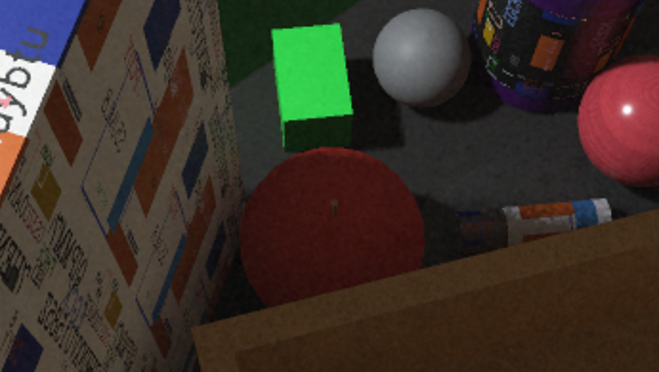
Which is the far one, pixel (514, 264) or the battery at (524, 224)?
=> The battery at (524, 224)
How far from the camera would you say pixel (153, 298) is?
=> 0.40m
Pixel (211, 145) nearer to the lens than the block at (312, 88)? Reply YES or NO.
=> YES
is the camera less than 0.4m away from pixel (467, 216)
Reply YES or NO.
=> NO
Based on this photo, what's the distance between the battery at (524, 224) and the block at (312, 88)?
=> 0.11m
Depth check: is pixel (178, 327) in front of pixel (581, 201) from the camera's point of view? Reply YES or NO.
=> YES
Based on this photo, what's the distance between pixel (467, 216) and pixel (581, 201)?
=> 0.05m
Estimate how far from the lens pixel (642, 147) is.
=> 0.51m
